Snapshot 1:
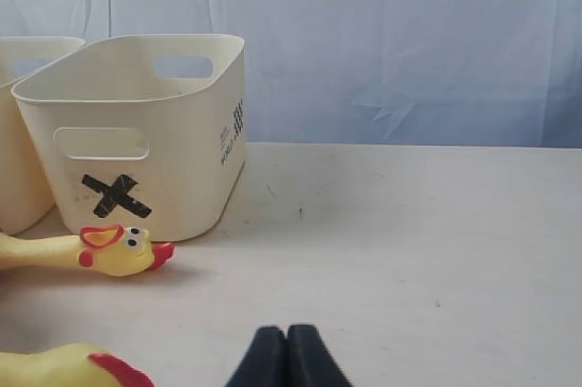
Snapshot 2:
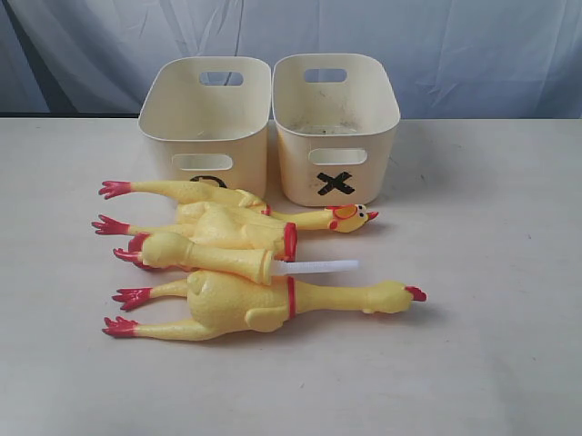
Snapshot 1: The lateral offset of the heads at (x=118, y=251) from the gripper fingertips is 0.132 m to the left.
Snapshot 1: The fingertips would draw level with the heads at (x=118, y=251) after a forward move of 0.294 m.
